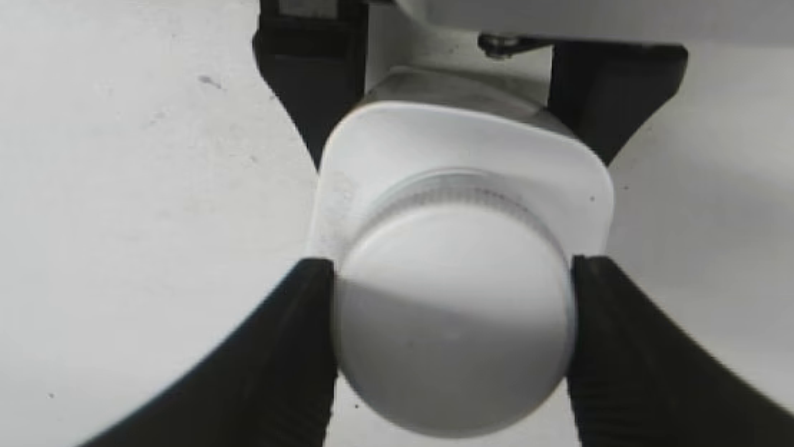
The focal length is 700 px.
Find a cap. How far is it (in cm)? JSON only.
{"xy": [455, 328], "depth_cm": 10.6}
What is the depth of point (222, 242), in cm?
23.1
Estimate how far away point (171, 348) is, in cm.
23.7
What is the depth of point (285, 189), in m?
0.229
